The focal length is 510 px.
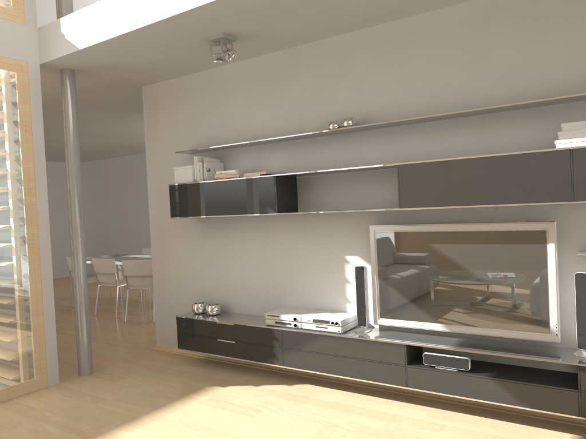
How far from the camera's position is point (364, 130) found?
380cm

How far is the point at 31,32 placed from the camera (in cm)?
420

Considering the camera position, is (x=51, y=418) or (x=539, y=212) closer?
(x=539, y=212)

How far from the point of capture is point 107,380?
14.2ft

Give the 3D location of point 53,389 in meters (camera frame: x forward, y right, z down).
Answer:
(4.17, -1.97, 1.40)

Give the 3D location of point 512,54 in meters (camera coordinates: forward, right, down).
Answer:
(3.20, 1.38, -1.04)

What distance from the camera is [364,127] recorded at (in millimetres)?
3653

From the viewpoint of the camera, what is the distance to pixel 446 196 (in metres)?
3.18

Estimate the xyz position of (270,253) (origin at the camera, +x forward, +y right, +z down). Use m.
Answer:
(4.36, -0.19, 0.29)

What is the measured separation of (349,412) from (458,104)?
220cm

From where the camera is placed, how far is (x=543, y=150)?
9.38 ft

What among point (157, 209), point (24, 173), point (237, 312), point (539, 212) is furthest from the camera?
point (157, 209)

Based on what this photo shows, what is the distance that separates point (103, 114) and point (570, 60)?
5.39 m

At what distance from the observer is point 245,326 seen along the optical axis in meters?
4.17

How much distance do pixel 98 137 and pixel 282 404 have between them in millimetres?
6321

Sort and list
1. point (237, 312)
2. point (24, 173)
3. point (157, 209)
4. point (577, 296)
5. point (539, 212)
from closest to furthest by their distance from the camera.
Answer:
point (577, 296)
point (539, 212)
point (24, 173)
point (237, 312)
point (157, 209)

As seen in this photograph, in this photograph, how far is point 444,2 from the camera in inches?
131

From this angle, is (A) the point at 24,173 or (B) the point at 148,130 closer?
(A) the point at 24,173

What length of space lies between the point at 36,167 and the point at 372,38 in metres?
2.90

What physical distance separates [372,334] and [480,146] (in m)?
1.50

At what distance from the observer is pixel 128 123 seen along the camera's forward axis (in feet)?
23.7

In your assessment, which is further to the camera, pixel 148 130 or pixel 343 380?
pixel 148 130

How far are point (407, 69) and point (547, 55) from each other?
2.94 feet
